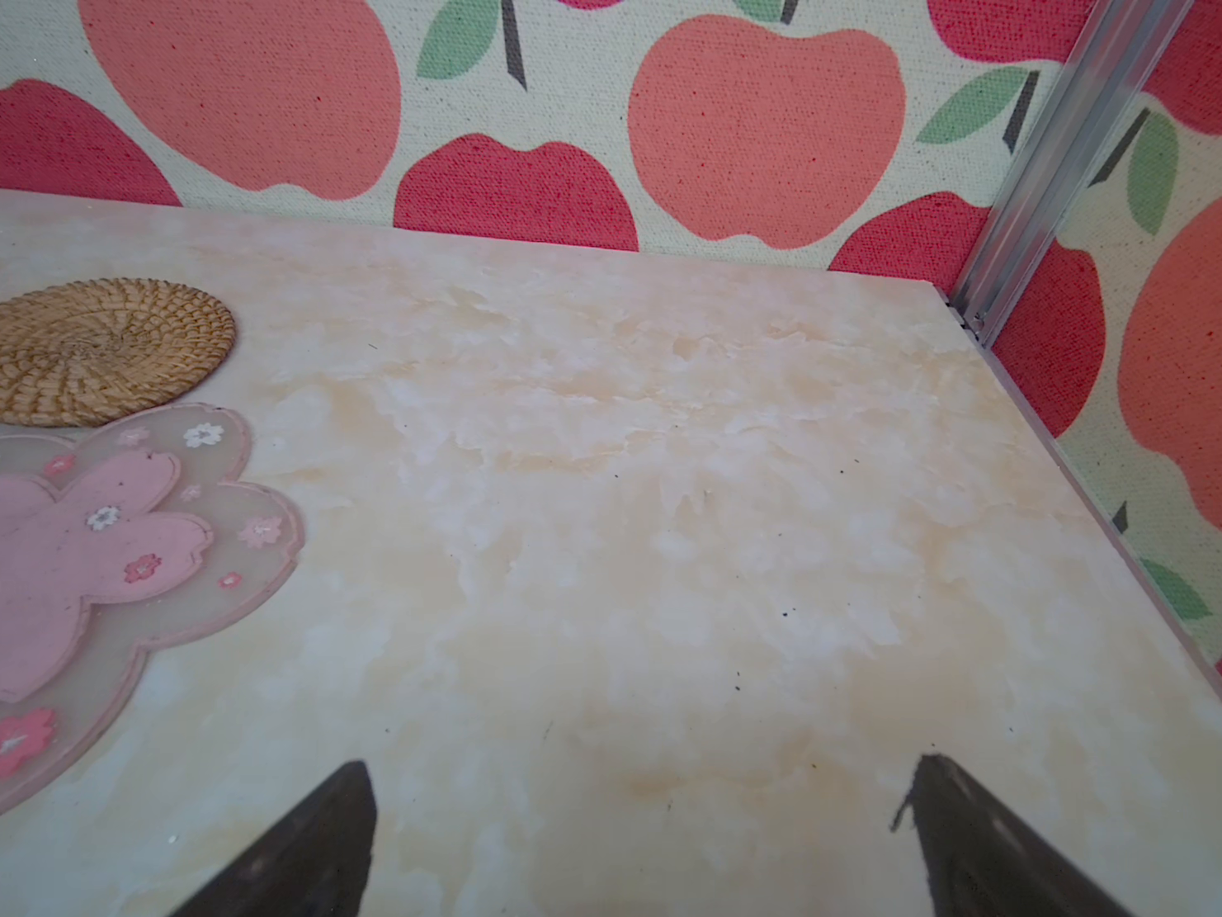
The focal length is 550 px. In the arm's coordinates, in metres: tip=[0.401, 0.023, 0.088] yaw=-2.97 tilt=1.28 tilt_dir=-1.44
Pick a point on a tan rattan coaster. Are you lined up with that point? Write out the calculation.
Tan rattan coaster: pixel (82, 352)
Where the gripper would land if lowered straight down: (609, 904)
Error right in the image ≈ -0.256 m
Error up in the image ≈ 0.191 m
Image right, in the arm's axes = (cos(yaw), sin(yaw)) = (cos(-2.97), sin(-2.97)) = (-0.985, -0.171)
Image up, in the arm's axes = (-sin(yaw), cos(yaw)) = (0.171, -0.985)
Move = error right · image right + error up · image up = -0.256 · (-0.985, -0.171) + 0.191 · (0.171, -0.985) = (0.285, -0.144) m
Target = tip + move = (0.401, 0.023) + (0.285, -0.144) = (0.686, -0.121) m
Length of the move = √(0.285² + (-0.144)²) = 0.319 m
Lined up (within 0.02 m)? 0.319 ≥ 0.02, so no
